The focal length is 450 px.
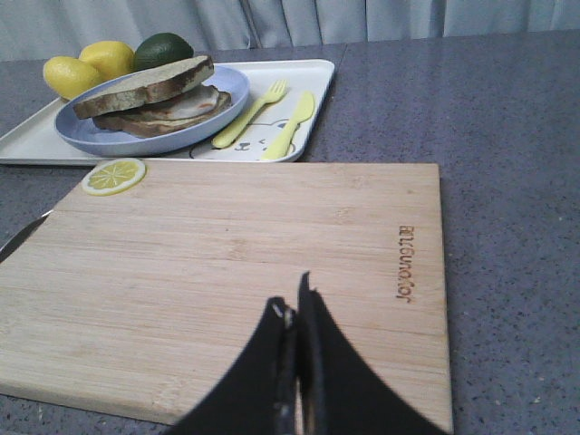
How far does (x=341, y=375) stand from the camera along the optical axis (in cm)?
7.7

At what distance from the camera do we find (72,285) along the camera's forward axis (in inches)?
12.45

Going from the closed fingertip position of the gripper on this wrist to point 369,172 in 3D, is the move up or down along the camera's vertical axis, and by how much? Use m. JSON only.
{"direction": "up", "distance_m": 0.061}

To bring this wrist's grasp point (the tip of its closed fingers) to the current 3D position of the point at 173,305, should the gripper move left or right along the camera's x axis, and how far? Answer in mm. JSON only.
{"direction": "left", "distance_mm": 76}

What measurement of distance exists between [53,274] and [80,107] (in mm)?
244

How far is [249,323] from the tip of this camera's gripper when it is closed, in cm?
16.0

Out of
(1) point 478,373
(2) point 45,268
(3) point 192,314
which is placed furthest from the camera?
(2) point 45,268

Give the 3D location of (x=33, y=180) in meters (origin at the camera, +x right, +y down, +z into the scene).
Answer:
(-0.270, -0.028, 0.479)

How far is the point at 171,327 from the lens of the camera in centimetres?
27.5

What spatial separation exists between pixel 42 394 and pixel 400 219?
252 mm

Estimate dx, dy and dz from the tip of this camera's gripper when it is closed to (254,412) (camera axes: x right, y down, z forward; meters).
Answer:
(-0.008, -0.002, -0.050)

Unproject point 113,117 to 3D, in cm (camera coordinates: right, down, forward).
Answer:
(-19.2, -9.9, 49.8)

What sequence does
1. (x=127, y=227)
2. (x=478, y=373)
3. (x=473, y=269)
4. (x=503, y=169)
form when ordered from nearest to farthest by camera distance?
(x=478, y=373)
(x=473, y=269)
(x=127, y=227)
(x=503, y=169)

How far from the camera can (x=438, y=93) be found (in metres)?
0.522

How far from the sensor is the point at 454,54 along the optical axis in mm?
610

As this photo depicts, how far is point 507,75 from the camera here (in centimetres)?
53.7

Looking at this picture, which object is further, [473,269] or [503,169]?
[503,169]

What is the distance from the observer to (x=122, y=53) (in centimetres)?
64.0

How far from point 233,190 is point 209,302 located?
123 millimetres

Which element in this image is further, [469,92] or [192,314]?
[469,92]

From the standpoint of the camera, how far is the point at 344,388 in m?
0.073

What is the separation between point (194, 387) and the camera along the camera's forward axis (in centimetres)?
24.1

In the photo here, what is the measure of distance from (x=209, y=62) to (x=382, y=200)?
10.49 inches

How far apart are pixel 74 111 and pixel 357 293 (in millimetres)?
402

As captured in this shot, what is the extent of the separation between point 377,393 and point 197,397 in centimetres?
18.9

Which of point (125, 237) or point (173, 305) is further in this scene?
point (125, 237)

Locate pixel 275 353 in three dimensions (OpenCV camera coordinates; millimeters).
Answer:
(-2, 28, 84)
